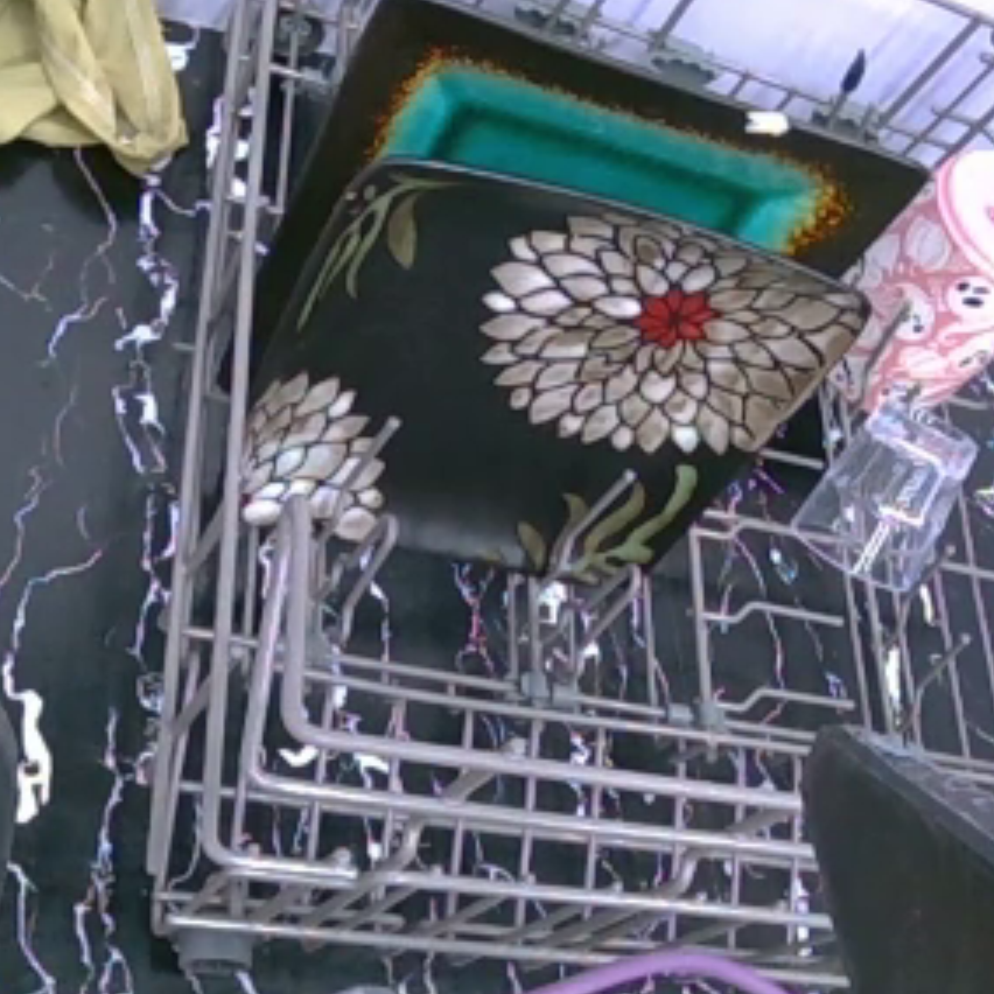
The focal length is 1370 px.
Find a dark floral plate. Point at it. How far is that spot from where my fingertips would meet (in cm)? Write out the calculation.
Where the fingertips would meet: at (417, 753), depth ≈ 14.9 cm
Dark floral plate: at (519, 369), depth ≈ 50.8 cm
Ahead = object depth - fingertip depth = 50.8 - 14.9 = 35.9 cm
Right of the fingertips ≈ 3.3 cm
Down from the fingertips ≈ -9.6 cm
Total distance = √(ahead² + right² + down²) = √(35.9² + 3.3² + (-9.6)²) = 37.3 cm
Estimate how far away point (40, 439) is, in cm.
58.3
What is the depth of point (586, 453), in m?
0.546
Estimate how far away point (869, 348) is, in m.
0.686
